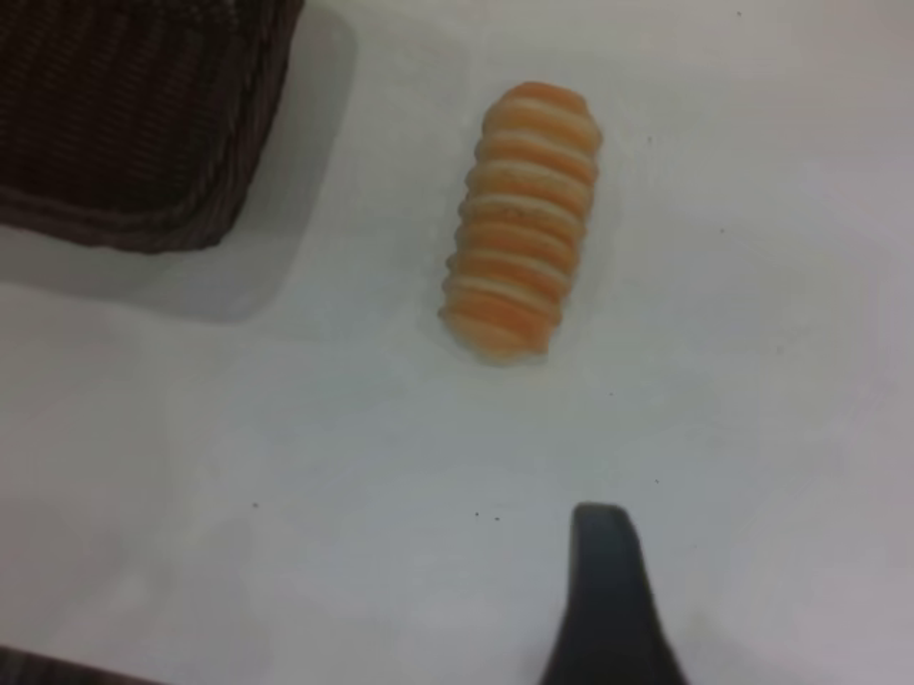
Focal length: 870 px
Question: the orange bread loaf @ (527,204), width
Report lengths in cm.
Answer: about 6.2 cm

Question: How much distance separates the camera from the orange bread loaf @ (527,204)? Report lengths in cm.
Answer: about 42.1 cm

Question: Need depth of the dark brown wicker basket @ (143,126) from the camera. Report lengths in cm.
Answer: about 47.7 cm

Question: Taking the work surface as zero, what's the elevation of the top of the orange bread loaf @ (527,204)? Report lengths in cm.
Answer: about 4.4 cm

